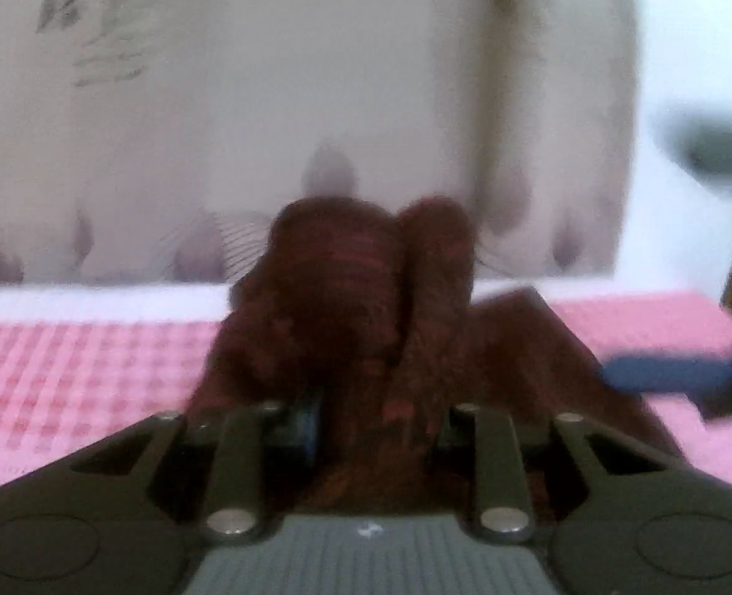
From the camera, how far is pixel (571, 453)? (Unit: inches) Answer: 3.0 in
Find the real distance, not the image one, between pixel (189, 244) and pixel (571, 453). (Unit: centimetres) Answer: 44.4 cm
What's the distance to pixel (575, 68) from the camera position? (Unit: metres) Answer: 0.443 m
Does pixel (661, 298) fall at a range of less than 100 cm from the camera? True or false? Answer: True
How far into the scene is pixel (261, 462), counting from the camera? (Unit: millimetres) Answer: 76 mm
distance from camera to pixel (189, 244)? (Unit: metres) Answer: 0.454 m
